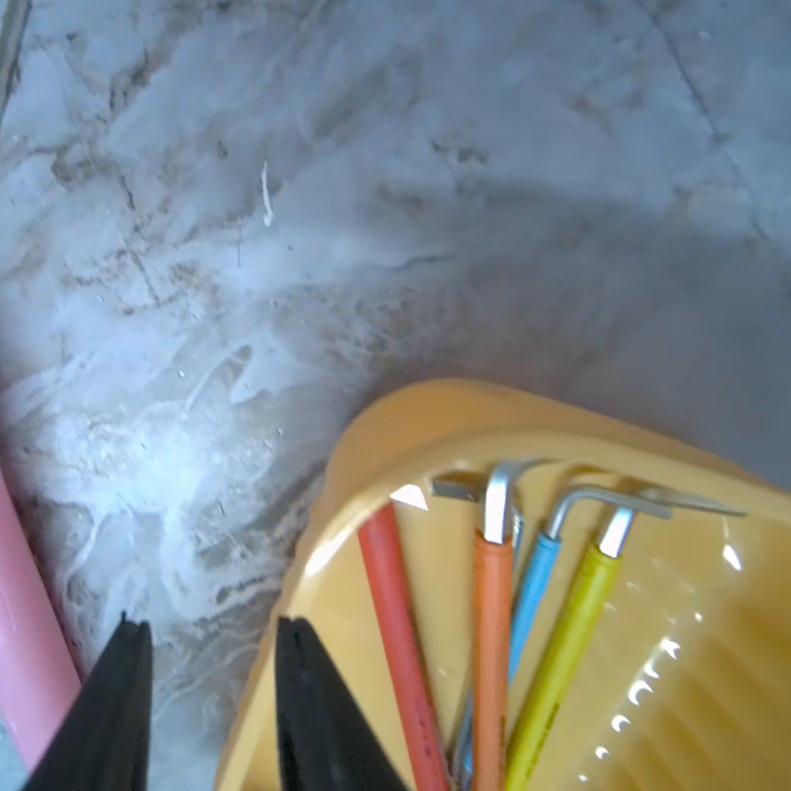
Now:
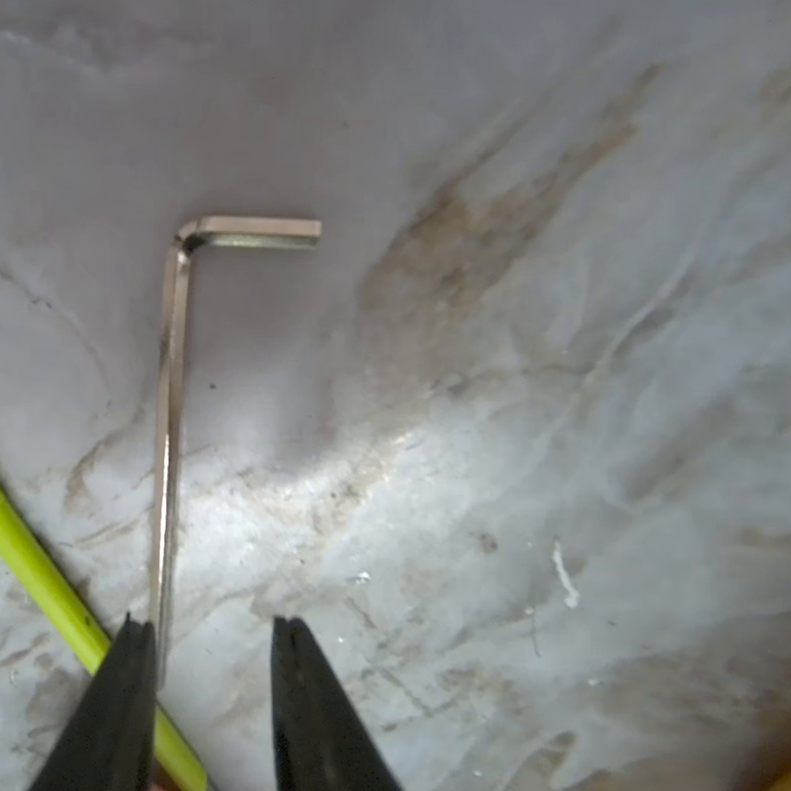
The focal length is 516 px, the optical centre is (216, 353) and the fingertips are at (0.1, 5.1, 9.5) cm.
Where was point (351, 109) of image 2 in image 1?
out of view
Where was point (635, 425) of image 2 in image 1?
[326, 73]
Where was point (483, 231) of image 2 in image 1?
out of view
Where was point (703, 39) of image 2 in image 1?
out of view
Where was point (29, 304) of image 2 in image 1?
out of view
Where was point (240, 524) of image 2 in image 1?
[60, 83]
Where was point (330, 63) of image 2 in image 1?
out of view
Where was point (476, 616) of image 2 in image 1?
[204, 216]
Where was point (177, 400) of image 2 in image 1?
out of view
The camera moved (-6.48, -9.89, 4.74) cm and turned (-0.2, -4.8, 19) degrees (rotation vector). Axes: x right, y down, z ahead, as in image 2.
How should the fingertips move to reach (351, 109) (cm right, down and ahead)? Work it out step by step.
Same point in image 1: out of view, so can't triangulate
Estimated depth ≈ 8.8 cm
Right of the camera ≈ 2.3 cm
Down from the camera ≈ -3.9 cm
Offset = (right, down, depth) - fingertips = (2.3, -3.9, 8.8) - (0.1, 5.1, 9.5) = (2.2, -9.0, -0.7) cm
Is that point where the fingertips would close? no
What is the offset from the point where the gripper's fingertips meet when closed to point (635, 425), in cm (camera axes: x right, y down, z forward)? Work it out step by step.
Same point in image 1: (326, 73)
Lens distortion: small, but non-square pixels can throw off triangulation
Estimated depth ≈ 10.2 cm
Right of the camera = (x - centre x) · depth / focal length = (635 - 216) · 10.2 / 516 = 8.3 cm
Down from the camera = (y - centre y) · depth / focal length = (425 - 353) · 10.2 / 516 = 1.4 cm
Offset = (right, down, depth) - fingertips = (8.3, 1.4, 10.2) - (0.1, 5.1, 9.5) = (8.2, -3.7, 0.7) cm
Is that point where the fingertips would close? no
